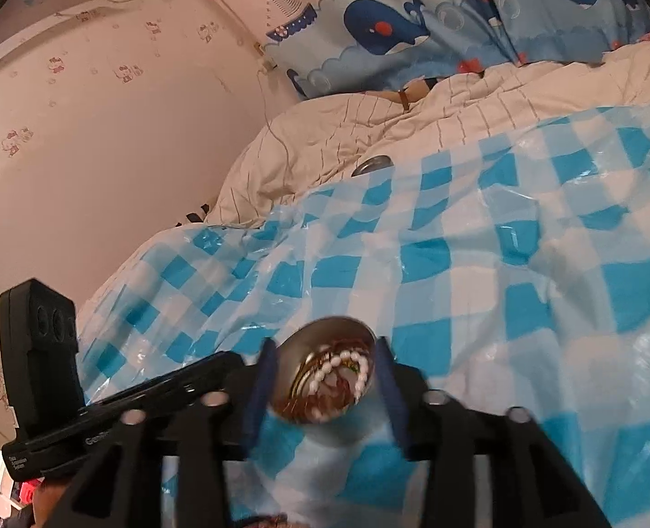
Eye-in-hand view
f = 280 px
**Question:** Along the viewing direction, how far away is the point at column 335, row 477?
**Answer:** 0.16 m

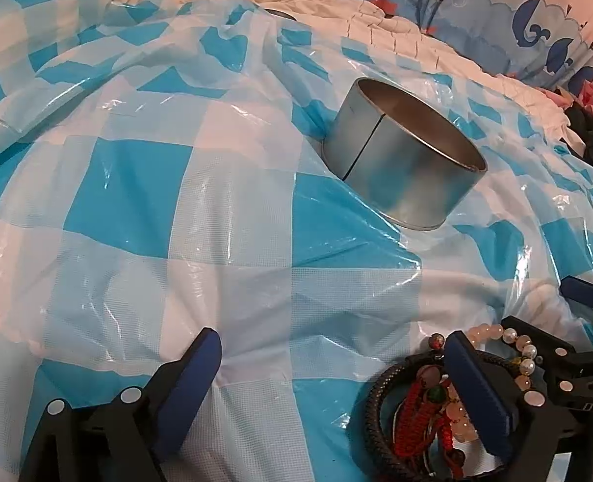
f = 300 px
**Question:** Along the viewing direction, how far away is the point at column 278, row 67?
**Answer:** 0.25 m

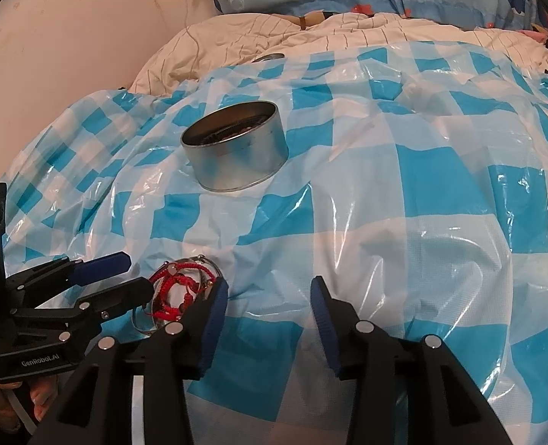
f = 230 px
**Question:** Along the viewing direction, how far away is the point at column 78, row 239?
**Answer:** 0.27 m

